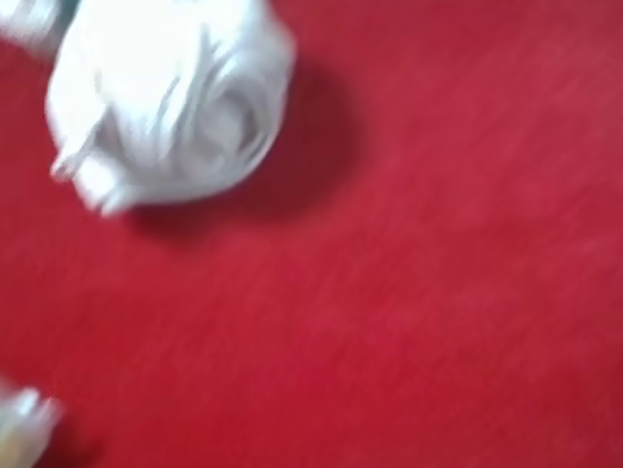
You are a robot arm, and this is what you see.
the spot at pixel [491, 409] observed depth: 39.9 cm.
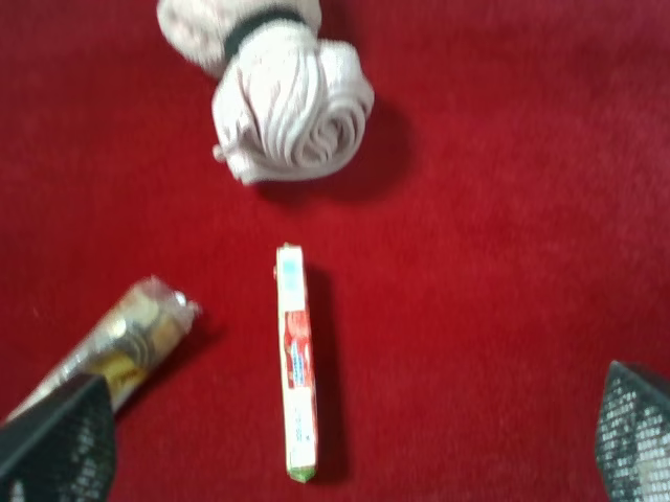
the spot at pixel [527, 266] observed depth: 39.6 cm.
